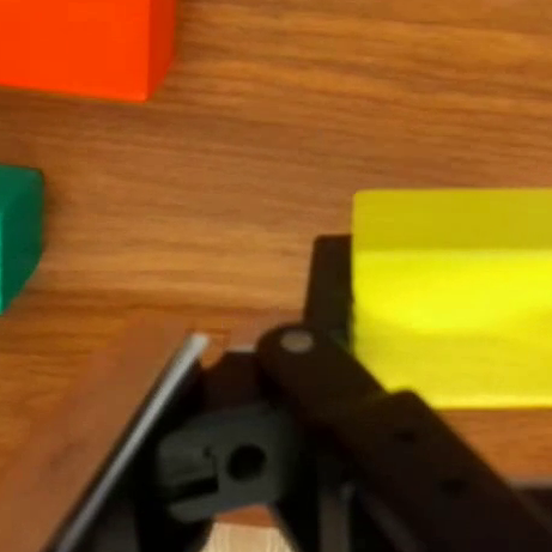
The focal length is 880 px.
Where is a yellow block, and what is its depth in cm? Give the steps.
Position in the image: (543, 296)
Edges: (543, 190), (545, 405)
Size in pixels = sqrt((545 - 543)^2 + (405 - 190)^2) = 215 px
True size ≈ 3.7 cm
Distance = focal length * true size / size in pixels = 880 * 3.7 / 215 = 15.1 cm
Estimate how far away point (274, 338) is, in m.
0.122
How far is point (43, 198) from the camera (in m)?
0.235
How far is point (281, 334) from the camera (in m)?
0.122
